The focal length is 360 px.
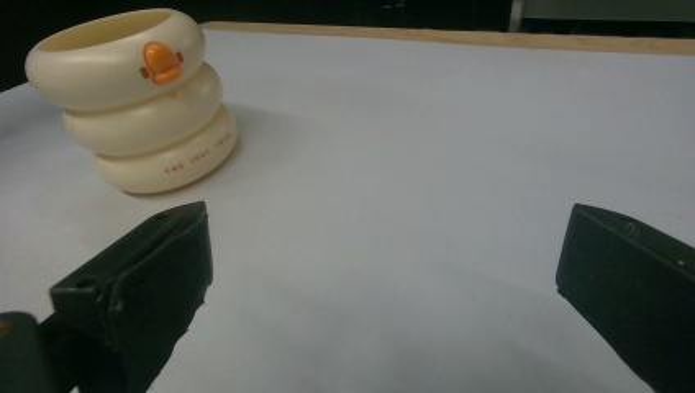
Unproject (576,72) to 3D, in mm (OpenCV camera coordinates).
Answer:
(192, -104, 297)

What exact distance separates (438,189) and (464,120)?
3.17 inches

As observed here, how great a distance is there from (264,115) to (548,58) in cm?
26.4

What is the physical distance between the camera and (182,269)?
0.071 m

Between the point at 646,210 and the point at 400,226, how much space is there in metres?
0.125

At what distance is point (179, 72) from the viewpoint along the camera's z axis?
0.208 meters

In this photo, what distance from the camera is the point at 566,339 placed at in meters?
0.139

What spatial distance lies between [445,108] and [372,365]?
20.8 centimetres

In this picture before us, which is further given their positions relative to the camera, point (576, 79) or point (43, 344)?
point (576, 79)

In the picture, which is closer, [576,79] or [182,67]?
[182,67]

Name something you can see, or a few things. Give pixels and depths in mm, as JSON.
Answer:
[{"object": "holder", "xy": [135, 99], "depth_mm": 203}]

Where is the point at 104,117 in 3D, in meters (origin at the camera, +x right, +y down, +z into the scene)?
(-0.142, -0.046, 0.206)

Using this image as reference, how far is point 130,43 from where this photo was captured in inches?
7.53

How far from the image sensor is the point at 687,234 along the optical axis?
0.546ft

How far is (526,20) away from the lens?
4.920 feet

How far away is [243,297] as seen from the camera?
176mm

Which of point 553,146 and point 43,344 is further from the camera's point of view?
point 553,146

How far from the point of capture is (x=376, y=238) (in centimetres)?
19.3
